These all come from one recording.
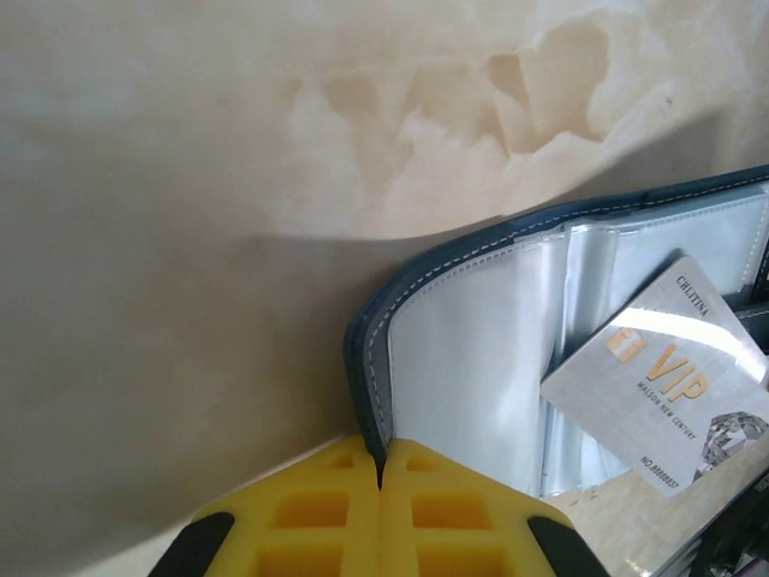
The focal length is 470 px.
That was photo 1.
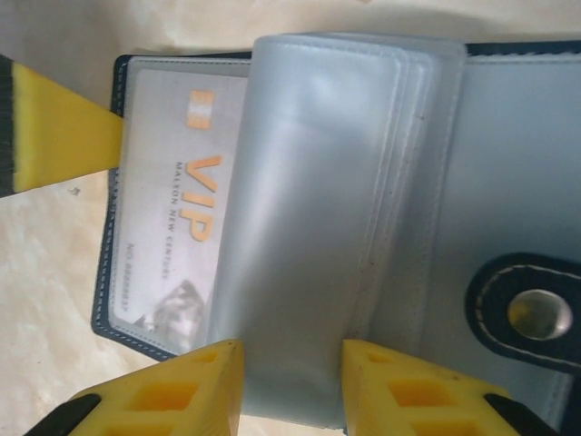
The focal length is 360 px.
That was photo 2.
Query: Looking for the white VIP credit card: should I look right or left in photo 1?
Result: right
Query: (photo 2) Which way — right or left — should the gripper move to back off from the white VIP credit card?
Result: right
